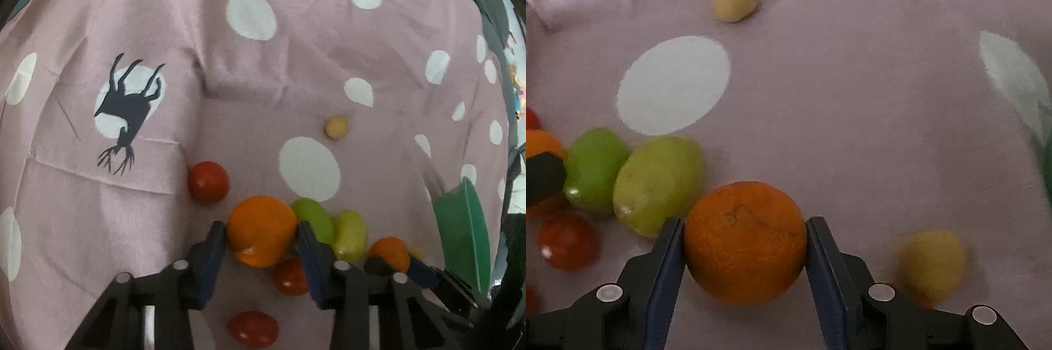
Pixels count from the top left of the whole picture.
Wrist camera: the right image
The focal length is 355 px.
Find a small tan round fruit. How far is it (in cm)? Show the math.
Location: (735, 1)
Endpoints: (711, 1), (760, 1)
Size in pixels = 760 - 711 = 49 px
Physical size: about 3.0 cm
Depth = focal length * physical size / size in pixels = 355 * 3.0 / 49 = 21.7 cm
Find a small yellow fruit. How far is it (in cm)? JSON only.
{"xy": [931, 264], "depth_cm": 10.5}
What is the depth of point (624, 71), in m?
0.210
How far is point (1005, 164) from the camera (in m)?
0.109
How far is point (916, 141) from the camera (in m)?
0.147
